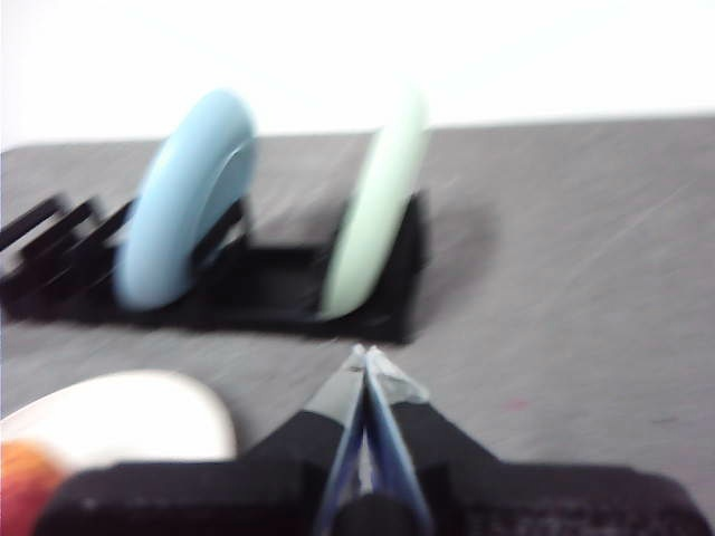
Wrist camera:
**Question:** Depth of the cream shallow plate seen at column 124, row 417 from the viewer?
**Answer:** 36.0 cm

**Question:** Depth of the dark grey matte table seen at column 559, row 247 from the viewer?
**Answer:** 48.2 cm

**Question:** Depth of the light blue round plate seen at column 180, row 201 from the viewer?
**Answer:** 35.4 cm

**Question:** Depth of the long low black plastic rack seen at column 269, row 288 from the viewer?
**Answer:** 48.3 cm

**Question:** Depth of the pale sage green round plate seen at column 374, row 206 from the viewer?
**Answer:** 31.2 cm

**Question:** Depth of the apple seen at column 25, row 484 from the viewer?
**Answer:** 25.5 cm

